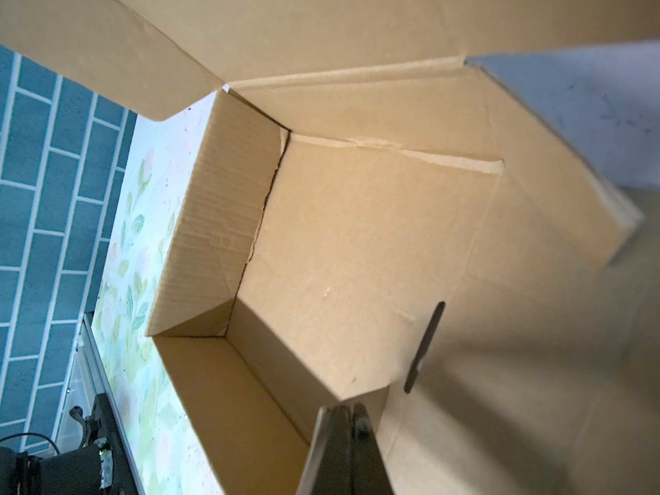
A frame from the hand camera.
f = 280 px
lens-to-tray at x=352, y=241 distance (cm): 15.2
lens-to-surface at x=531, y=449 distance (cm): 8.8
lens-to-surface at x=88, y=281 distance (cm): 55.2
lens-to-surface at x=656, y=208 distance (cm): 7.8
